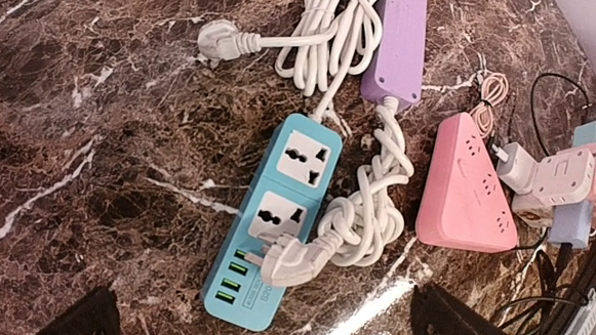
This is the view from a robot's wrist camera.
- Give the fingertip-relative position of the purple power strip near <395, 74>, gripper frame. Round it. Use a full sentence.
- The hand-frame displacement from the fingertips to the purple power strip near <395, 74> is 0.12 m to the right, 0.01 m up and 0.23 m forward.
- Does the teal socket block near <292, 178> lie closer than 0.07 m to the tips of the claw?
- no
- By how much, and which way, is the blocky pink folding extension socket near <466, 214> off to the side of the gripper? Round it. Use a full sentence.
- The lateral move that lines the hand up with the blocky pink folding extension socket near <466, 214> is 0.17 m to the right.
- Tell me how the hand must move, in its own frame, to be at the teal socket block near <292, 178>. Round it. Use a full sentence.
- Measured from the fingertips in the gripper's own frame, the teal socket block near <292, 178> lies 0.02 m to the right, 0.05 m down and 0.15 m forward.
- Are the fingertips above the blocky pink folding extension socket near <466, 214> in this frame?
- No.
